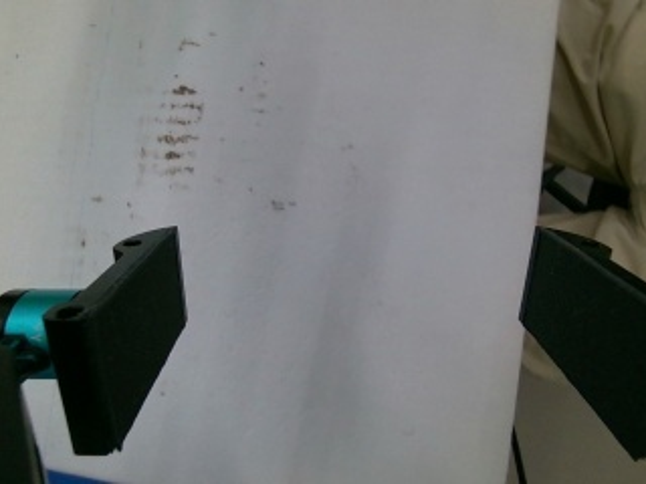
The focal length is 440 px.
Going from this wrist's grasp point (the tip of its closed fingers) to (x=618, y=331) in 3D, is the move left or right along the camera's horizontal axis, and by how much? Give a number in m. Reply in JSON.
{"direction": "right", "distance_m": 0.045}

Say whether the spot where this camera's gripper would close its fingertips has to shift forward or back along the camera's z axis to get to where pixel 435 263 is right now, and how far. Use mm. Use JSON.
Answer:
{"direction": "forward", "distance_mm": 162}

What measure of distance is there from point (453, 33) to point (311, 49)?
9.2cm

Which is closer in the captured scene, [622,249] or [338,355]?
[338,355]

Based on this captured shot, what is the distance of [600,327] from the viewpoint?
0.08 metres

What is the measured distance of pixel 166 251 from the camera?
9.8 centimetres

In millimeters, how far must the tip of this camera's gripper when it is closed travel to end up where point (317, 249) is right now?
168

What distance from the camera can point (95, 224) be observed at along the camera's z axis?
0.29 metres

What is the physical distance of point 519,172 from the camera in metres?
0.28

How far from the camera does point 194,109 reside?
0.968 feet

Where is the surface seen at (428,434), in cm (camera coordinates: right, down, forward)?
(6.5, 11.8, 26.8)

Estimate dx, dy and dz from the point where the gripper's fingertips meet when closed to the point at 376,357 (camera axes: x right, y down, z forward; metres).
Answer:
(0.026, 0.065, 0.160)

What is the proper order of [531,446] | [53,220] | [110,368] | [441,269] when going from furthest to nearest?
1. [531,446]
2. [53,220]
3. [441,269]
4. [110,368]

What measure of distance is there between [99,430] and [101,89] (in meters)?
0.29

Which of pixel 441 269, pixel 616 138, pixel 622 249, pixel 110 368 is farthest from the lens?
pixel 616 138

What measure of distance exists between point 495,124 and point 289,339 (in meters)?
0.19

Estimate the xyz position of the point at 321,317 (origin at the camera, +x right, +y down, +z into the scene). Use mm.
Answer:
(-1, 48, 278)

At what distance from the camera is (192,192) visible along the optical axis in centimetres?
29.1

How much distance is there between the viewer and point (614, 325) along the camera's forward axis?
79 mm

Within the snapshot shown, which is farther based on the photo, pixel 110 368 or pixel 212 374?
pixel 212 374

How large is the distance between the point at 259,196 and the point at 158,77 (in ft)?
0.36

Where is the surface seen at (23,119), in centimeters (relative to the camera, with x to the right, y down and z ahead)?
(-21.3, -8.7, 30.5)

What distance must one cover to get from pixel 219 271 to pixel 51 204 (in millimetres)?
129

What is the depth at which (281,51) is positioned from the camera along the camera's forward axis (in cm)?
29.3

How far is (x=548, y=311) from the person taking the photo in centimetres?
9.8

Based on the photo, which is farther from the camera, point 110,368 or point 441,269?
point 441,269

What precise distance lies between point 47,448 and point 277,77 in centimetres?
29.2
